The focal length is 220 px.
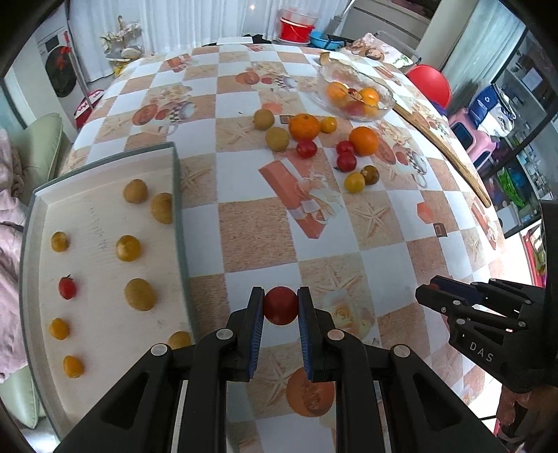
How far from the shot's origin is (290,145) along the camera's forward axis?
23.5 centimetres

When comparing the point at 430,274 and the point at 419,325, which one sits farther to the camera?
the point at 430,274

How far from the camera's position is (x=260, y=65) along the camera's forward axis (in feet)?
1.014

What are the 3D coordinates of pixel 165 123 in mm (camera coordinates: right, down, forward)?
(-154, -152, 226)

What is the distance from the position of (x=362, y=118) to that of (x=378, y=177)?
11.3 cm

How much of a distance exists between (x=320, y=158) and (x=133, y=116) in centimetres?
27.8

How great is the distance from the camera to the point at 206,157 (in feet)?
0.697

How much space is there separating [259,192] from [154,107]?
0.229m

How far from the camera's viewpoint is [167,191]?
7.37 inches

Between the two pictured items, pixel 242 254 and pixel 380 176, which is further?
pixel 380 176

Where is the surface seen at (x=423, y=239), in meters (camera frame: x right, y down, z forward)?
(0.170, 0.002, 0.216)

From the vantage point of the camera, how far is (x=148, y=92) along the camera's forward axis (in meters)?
0.248

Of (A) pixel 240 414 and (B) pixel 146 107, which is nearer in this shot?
(A) pixel 240 414

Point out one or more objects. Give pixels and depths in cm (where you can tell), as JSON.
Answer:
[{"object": "red cherry tomato", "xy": [280, 310], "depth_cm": 10.9}, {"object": "glass bowl", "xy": [380, 108]}, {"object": "grey-rimmed white tray", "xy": [180, 223]}]

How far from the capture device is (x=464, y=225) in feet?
0.787

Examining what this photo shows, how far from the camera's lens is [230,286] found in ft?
0.556

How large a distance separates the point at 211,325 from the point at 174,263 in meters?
0.060

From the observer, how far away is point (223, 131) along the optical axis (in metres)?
0.230
